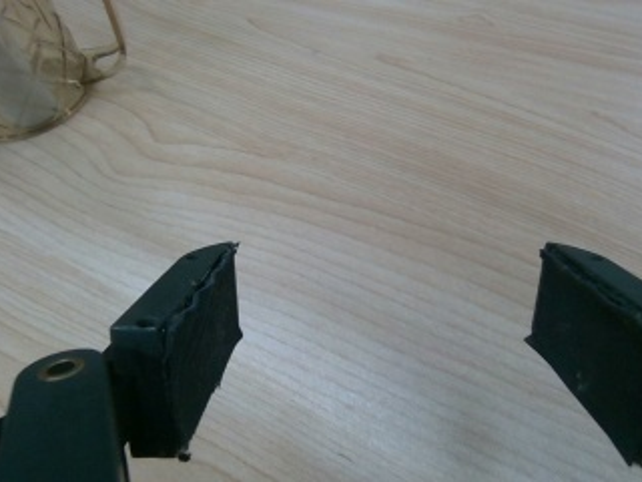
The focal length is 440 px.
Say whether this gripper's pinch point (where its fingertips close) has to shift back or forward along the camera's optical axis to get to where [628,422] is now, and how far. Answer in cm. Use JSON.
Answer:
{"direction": "back", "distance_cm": 4.3}

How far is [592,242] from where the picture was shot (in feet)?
0.55

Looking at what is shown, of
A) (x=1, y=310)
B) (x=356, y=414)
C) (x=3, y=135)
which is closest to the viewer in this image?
(x=356, y=414)

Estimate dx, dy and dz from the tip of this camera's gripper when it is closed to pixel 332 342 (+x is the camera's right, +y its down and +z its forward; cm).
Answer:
(-1.2, 3.0, 4.5)

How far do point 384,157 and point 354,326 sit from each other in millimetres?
85

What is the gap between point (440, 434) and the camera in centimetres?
13.6

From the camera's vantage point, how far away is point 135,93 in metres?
0.25

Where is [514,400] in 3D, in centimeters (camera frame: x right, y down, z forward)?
(6.4, 5.3, 13.9)

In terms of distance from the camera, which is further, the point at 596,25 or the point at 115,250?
the point at 596,25

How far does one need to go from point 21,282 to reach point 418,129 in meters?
0.19

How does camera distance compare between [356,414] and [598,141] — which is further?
[598,141]

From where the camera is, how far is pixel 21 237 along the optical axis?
0.20 meters

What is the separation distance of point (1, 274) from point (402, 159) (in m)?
0.18

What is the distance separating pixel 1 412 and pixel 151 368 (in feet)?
0.42

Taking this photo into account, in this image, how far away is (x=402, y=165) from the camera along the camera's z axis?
0.20 meters

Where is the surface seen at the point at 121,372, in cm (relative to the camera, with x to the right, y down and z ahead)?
(-3.0, 2.0, 6.7)

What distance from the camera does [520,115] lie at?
211mm

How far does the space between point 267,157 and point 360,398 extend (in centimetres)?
11.9

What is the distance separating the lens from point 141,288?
0.18 metres

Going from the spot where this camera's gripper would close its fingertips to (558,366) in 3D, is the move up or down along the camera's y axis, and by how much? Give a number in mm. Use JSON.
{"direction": "down", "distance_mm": 19}

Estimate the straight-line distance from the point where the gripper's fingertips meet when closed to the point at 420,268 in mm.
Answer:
62

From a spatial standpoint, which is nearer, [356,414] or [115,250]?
[356,414]

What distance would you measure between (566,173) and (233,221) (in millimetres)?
149

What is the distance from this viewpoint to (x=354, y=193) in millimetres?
193

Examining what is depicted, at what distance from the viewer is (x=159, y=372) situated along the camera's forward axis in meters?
0.07

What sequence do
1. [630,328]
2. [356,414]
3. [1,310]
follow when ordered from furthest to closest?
1. [1,310]
2. [356,414]
3. [630,328]

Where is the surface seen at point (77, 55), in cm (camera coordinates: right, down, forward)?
(-12.7, -9.7, 23.5)
